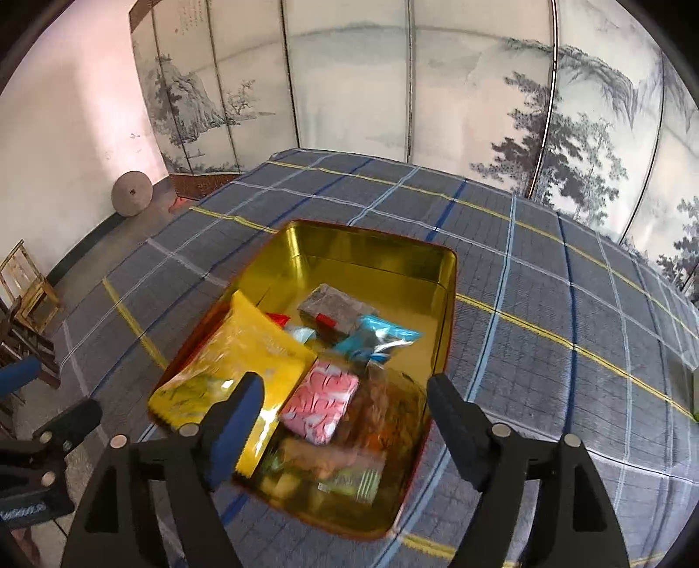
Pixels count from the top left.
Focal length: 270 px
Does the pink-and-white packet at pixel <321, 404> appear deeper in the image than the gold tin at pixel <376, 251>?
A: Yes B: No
B

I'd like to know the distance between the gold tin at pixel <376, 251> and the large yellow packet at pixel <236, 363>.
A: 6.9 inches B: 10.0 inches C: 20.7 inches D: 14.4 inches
A

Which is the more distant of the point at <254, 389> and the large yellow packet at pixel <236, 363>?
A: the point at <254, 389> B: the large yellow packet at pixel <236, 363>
B

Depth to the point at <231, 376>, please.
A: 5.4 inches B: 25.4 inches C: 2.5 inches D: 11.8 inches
A

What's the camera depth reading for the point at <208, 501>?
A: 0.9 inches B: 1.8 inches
B

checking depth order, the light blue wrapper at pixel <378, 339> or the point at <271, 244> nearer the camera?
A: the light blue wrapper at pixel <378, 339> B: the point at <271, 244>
A

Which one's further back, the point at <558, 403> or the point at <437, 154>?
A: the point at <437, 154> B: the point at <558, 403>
A

